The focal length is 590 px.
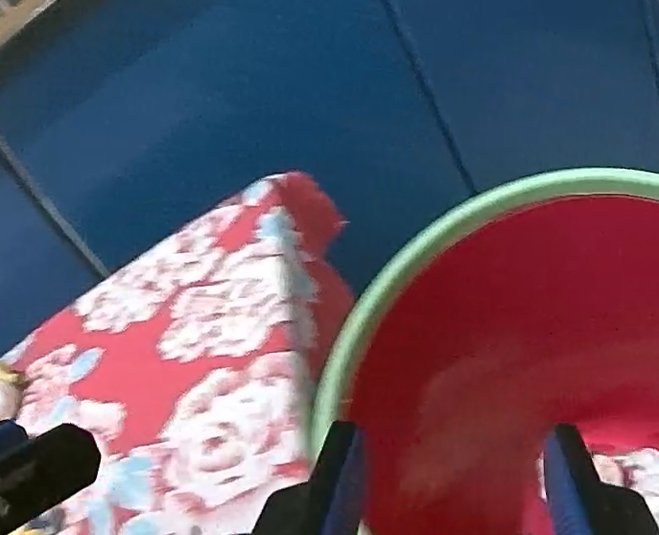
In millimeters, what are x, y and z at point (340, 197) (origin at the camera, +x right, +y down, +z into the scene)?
(12, -90, 753)

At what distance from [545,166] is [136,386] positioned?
680 millimetres

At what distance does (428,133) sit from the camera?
2.457ft

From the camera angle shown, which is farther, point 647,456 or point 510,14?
point 510,14

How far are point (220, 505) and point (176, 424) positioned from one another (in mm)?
73

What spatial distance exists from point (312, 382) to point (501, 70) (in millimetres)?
588

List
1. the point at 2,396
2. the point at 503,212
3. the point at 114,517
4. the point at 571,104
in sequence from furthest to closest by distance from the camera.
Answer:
the point at 571,104 → the point at 2,396 → the point at 503,212 → the point at 114,517

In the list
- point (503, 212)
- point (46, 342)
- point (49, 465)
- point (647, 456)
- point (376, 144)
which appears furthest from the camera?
point (376, 144)

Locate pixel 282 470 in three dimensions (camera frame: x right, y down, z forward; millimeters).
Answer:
(-23, 88, 250)

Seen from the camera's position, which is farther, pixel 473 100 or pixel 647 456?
pixel 473 100

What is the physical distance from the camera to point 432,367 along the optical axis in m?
0.343

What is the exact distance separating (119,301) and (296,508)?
16.74 inches

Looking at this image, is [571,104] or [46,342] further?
[571,104]

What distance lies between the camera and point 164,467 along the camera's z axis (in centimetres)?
29.4

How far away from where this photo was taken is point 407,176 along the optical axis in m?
0.769

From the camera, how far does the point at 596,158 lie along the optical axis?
2.786ft

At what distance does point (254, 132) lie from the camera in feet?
2.236

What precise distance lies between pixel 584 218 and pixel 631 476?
0.690ft

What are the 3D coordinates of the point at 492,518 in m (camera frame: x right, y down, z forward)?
(0.111, 0.180, 0.382)

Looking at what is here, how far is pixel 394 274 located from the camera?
0.325 meters

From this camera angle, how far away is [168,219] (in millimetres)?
696

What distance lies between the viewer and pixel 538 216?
1.048ft

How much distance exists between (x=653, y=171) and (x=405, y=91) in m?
0.499
